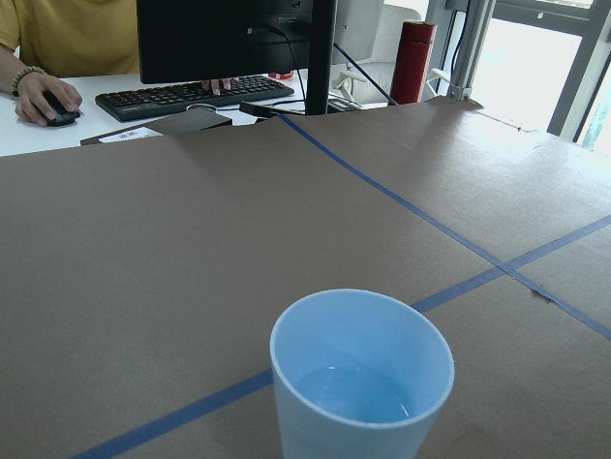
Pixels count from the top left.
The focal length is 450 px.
(1) From where this photo was taken, how far away is the spot at (128, 387)?
a: 26.0 centimetres
b: 56.9 centimetres
c: 11.9 centimetres
Solution: a: 26.0 centimetres
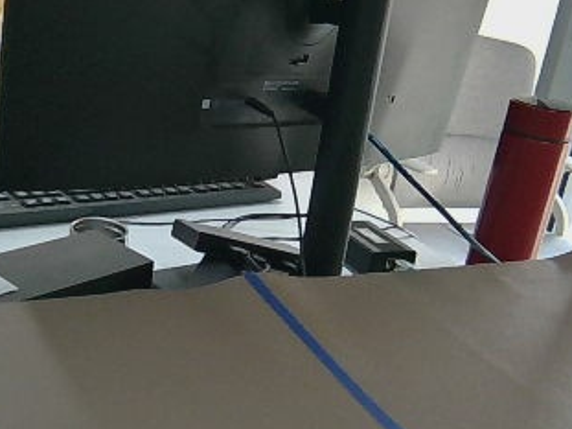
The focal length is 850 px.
(2) From where this photo was taken, how far away is the spot at (260, 330)?
a: 51.8 centimetres
b: 16.0 centimetres
c: 93.3 centimetres
d: 28.8 centimetres
Solution: a: 51.8 centimetres
